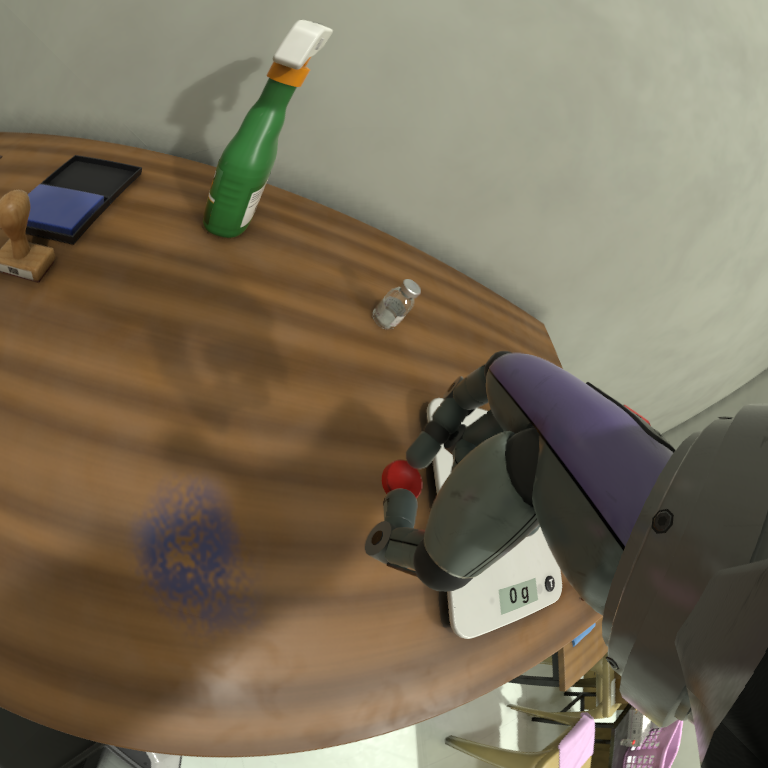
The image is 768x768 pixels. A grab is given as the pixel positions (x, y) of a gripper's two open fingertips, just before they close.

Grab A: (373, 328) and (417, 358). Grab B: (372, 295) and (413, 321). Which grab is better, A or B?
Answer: B

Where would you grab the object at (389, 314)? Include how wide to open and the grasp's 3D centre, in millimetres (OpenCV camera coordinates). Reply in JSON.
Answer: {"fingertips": [[375, 283], [413, 330]], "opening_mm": 64, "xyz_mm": [10, -79, 328]}

